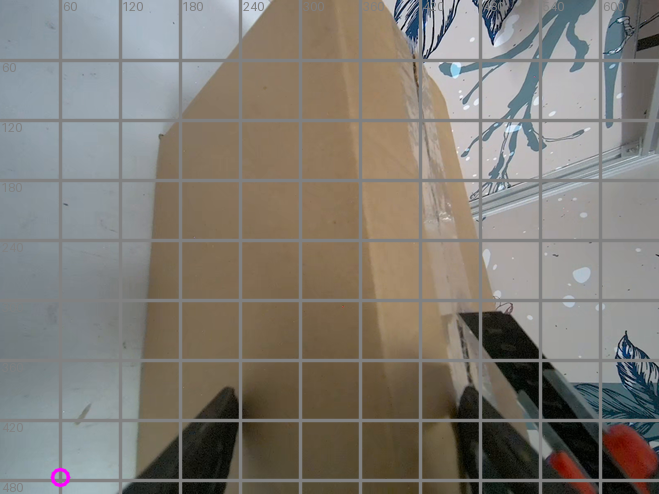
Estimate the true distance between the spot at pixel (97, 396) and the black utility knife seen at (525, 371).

about 200mm

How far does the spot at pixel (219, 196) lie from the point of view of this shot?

about 137mm

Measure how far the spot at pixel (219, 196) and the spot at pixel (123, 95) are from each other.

about 126mm

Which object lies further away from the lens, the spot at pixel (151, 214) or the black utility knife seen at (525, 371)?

the spot at pixel (151, 214)

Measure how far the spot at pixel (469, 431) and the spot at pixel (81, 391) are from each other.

about 177mm

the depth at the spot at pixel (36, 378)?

about 137mm

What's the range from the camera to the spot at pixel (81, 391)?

about 147mm

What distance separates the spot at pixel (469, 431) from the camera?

about 84mm

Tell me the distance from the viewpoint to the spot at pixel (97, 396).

about 151mm

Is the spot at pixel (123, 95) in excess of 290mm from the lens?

nope

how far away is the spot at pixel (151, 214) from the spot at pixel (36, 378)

about 95mm

